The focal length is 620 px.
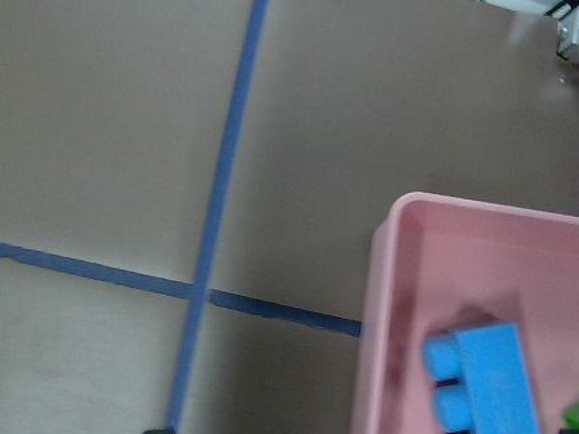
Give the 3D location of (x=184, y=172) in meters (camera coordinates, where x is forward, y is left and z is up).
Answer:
(0.428, 0.072, 0.031)

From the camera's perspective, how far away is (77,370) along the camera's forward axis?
421 mm

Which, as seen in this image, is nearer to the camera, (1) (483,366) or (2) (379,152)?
(1) (483,366)

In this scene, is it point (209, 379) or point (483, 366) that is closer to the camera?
point (483, 366)

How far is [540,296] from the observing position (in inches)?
16.64

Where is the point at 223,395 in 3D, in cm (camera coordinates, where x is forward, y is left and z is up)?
(42.0, 4.4, -12.0)

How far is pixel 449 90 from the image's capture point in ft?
1.418

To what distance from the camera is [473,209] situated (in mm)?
346

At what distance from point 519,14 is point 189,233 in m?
0.279

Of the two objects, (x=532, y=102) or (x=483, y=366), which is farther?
(x=532, y=102)

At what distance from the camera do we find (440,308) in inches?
16.61

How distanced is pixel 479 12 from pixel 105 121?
27.2cm

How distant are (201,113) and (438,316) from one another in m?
0.215

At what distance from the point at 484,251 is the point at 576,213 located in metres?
0.073

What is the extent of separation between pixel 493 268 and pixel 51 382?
30.7 centimetres

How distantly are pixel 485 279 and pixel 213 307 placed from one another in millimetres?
187

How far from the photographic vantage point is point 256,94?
0.431 m

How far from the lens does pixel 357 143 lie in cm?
43.0

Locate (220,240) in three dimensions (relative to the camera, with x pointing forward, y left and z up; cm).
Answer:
(42.6, 4.7, -1.6)

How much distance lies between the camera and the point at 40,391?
420 millimetres

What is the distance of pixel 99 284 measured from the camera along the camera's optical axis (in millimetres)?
424
